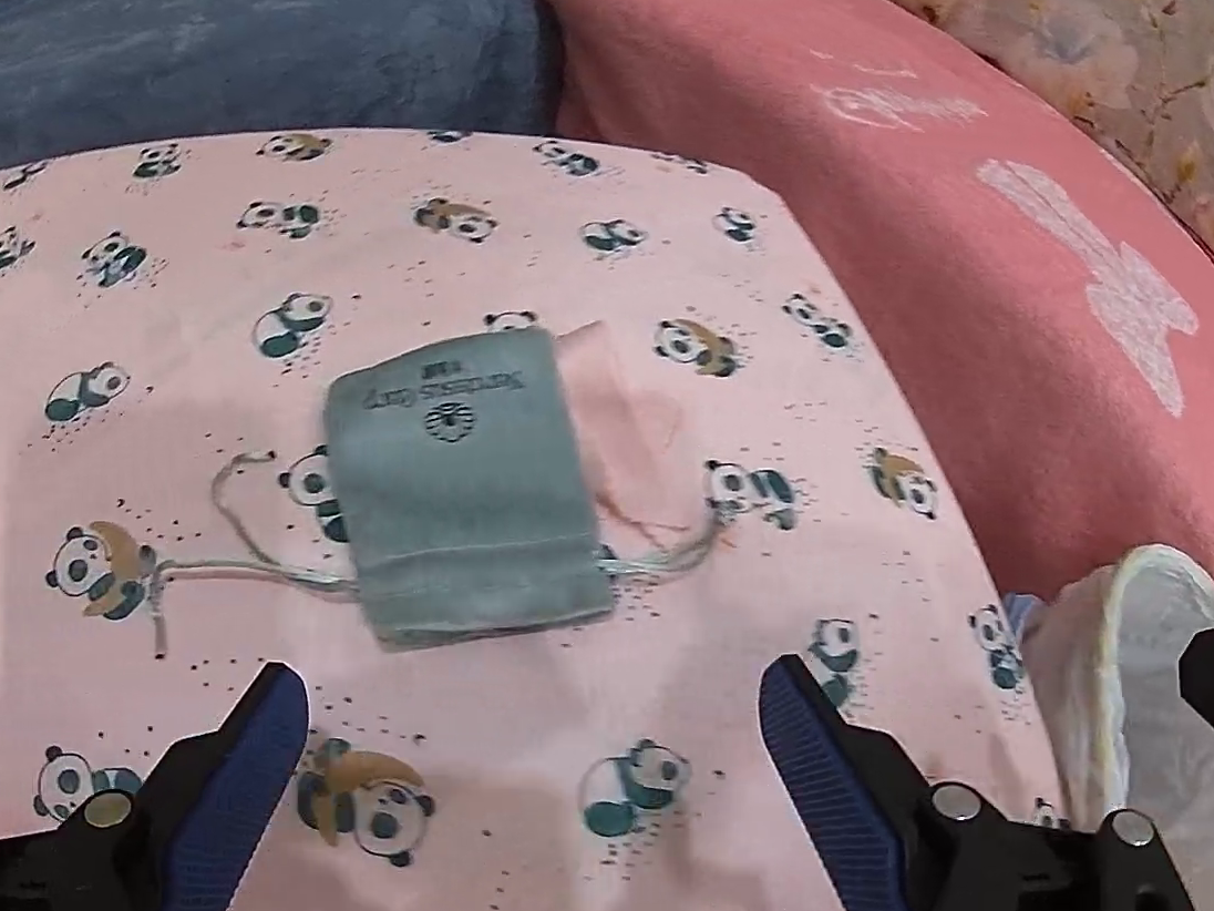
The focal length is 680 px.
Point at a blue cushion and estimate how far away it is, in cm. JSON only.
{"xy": [331, 24], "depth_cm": 44.3}
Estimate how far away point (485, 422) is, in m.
0.21
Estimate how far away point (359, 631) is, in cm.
18.0
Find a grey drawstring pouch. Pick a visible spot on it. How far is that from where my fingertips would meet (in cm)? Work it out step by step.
Where the fingertips would meet: pixel (534, 661), depth ≈ 13.1 cm
Grey drawstring pouch: pixel (454, 460), depth ≈ 20.0 cm
Ahead = object depth − fingertip depth = 20.0 − 13.1 = 6.9 cm
Right of the fingertips ≈ -2.3 cm
Down from the fingertips ≈ -4.2 cm
Straight-line distance = √(ahead² + right² + down²) = √(6.9² + (-2.3)² + (-4.2)²) = 8.4 cm
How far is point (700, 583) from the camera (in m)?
0.21
